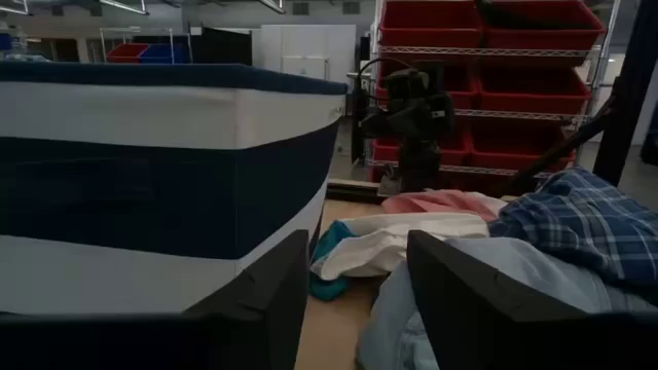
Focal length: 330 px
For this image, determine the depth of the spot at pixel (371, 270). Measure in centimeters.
41.8 cm
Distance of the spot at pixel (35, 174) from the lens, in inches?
7.1 in
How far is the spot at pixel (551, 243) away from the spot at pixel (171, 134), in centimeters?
35.4 cm
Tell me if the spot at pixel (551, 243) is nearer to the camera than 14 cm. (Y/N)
N
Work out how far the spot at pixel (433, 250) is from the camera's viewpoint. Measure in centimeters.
8.9 cm
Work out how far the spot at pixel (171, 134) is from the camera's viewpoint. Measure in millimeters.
161 mm
